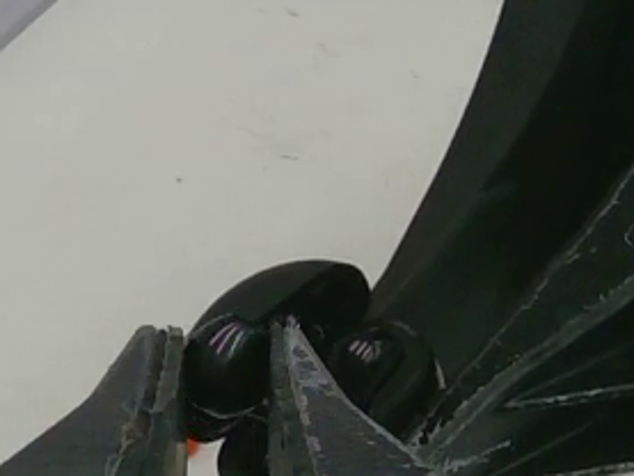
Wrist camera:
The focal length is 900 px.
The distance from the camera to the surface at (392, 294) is 191 millimetres.
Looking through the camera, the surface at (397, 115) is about 591 millimetres away.
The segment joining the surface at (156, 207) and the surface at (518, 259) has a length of 398 millimetres.
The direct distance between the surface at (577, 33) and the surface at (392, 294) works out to 64 millimetres.
